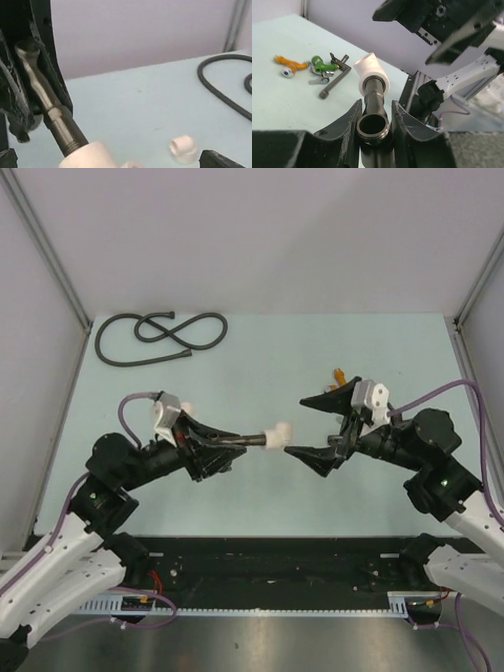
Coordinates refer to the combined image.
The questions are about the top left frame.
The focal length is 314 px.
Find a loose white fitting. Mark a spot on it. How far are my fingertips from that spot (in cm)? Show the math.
Where the fingertips would meet: at (108, 156), depth ~ 14.9 cm
Loose white fitting: at (181, 149), depth ~ 56.7 cm
Ahead = object depth - fingertip depth = 56.7 - 14.9 = 41.8 cm
Right of the fingertips ~ 12.9 cm
Down from the fingertips ~ 3.4 cm
Straight-line distance = sqrt(ahead**2 + right**2 + down**2) = sqrt(41.8**2 + 12.9**2 + 3.4**2) = 43.9 cm
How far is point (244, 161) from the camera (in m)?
0.603
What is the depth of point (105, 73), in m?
0.833
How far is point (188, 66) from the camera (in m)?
0.855
